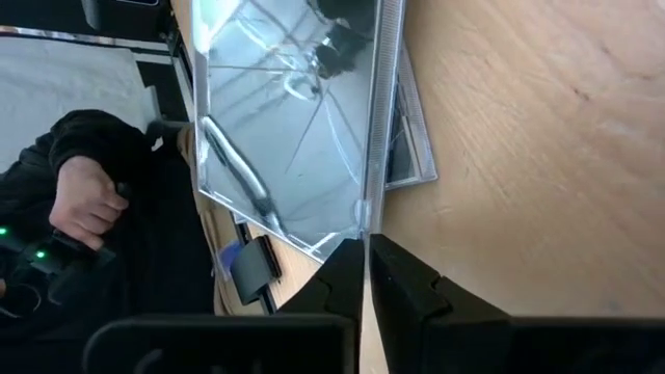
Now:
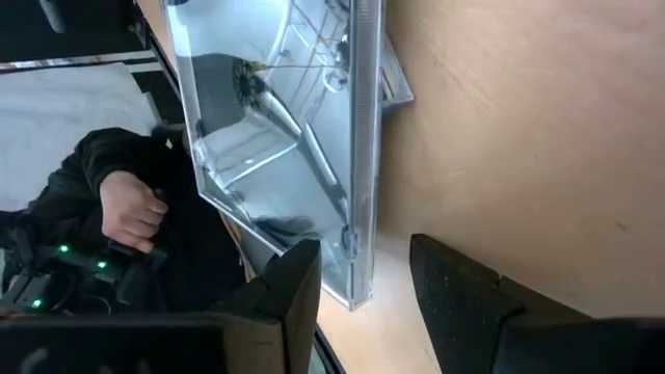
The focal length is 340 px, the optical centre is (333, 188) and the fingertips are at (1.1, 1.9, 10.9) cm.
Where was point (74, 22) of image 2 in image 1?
[107, 17]
